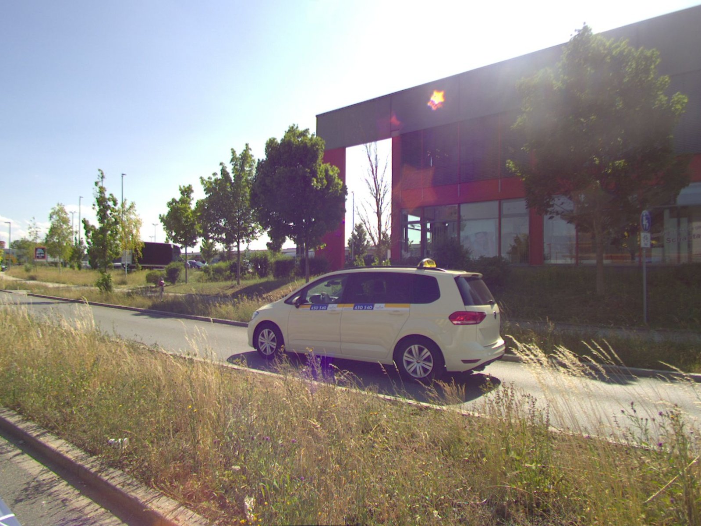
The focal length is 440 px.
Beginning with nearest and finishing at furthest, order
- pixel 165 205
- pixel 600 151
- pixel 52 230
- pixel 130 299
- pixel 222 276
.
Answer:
1. pixel 600 151
2. pixel 130 299
3. pixel 165 205
4. pixel 222 276
5. pixel 52 230

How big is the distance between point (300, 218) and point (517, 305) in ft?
53.7

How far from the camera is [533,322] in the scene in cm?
551

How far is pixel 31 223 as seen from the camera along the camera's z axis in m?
49.6

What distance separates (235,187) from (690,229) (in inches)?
831

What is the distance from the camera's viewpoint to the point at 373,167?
1209cm

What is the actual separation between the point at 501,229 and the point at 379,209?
13.8 meters

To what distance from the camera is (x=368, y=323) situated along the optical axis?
644 centimetres

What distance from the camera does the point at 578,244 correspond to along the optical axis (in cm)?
2161

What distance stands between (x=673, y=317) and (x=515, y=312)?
1044cm

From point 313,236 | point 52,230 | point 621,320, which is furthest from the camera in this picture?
point 52,230

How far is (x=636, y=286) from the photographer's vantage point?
16.8 metres

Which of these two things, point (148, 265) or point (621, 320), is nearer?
point (621, 320)

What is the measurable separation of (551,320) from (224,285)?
23265mm

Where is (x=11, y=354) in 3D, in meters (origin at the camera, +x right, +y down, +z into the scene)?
(-4.80, 1.26, 5.83)

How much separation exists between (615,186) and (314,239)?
12.8 metres

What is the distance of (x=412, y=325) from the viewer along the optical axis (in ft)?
20.2

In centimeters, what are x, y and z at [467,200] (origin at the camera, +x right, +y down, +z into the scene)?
(636, -333, 2454)

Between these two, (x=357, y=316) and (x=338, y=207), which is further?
(x=338, y=207)

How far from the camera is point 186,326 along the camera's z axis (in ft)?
40.0

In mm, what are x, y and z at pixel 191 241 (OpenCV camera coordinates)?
(-10416, -1356, 27825)

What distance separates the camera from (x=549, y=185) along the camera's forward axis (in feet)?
51.3
